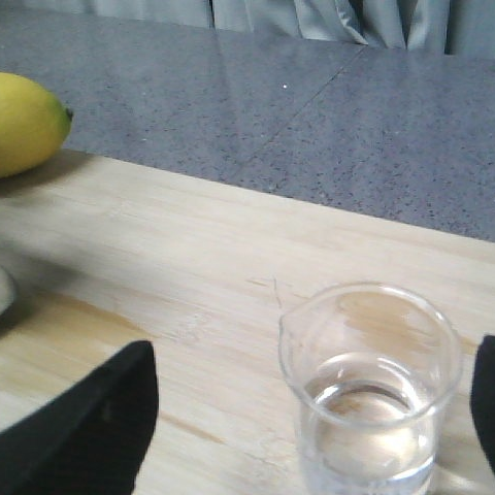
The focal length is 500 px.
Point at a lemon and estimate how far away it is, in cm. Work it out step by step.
Pixel: (28, 119)
Opposite edges: (30, 79), (30, 167)
Apparent size = 167 - 79 = 88 px
Actual size ≈ 5.3 cm
Distance = focal length · actual size / apparent size = 500 · 5.3 / 88 = 30.1 cm
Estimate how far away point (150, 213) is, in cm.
29.2
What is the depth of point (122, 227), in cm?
28.2
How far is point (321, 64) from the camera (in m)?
0.523
